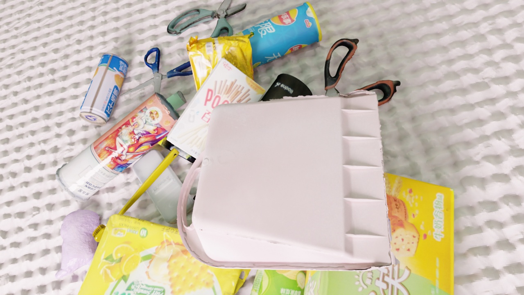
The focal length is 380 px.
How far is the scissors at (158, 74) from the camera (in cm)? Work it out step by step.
Edge pixels: (121, 95), (189, 61)
Real size across the view ≈ 14.4 cm
Size in pixels = √((189 - 121)² + (95 - 61)²) = 76 px
Depth = focal length × real size / size in pixels = 380 × 14.4 / 76 = 72.0 cm
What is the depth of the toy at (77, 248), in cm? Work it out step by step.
Edge pixels: (77, 210), (70, 274)
Real size across the view ≈ 10.5 cm
Size in pixels = √((77 - 70)² + (274 - 210)²) = 64 px
Depth = focal length × real size / size in pixels = 380 × 10.5 / 64 = 62.3 cm
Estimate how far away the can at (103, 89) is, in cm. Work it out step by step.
Edge pixels: (118, 56), (91, 123)
Real size across the view ≈ 14.0 cm
Size in pixels = √((118 - 91)² + (123 - 56)²) = 72 px
Depth = focal length × real size / size in pixels = 380 × 14.0 / 72 = 73.9 cm
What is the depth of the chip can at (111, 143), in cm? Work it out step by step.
Edge pixels: (64, 189), (171, 105)
Real size across the view ≈ 23.0 cm
Size in pixels = √((171 - 64)² + (189 - 105)²) = 136 px
Depth = focal length × real size / size in pixels = 380 × 23.0 / 136 = 64.3 cm
